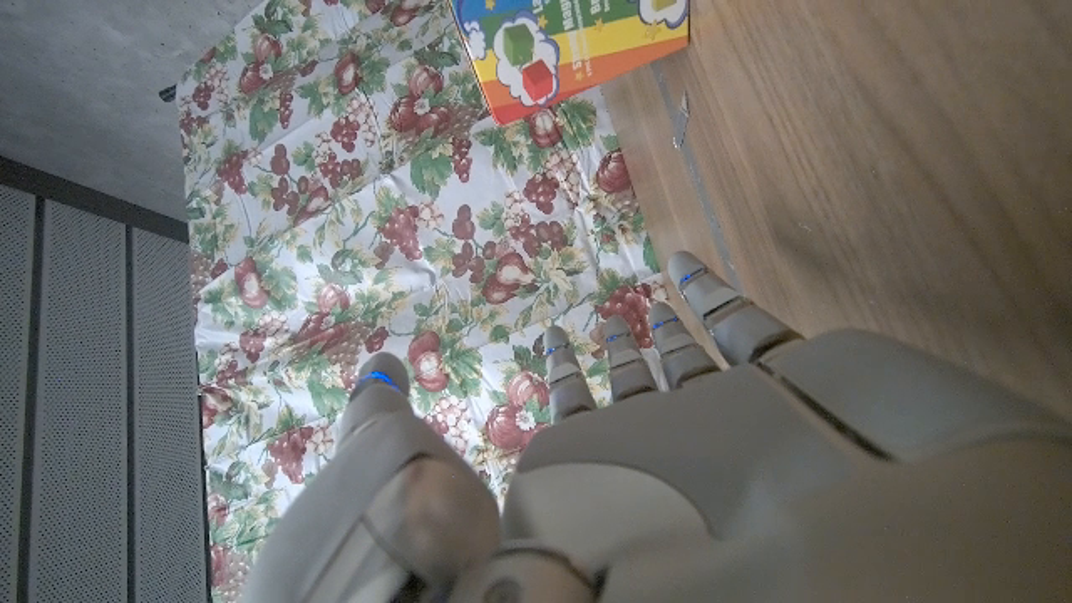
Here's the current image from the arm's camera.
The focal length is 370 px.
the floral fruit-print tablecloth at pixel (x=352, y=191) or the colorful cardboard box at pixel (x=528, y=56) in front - the colorful cardboard box
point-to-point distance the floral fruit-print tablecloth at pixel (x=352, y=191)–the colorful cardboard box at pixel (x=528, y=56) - 21.5 inches
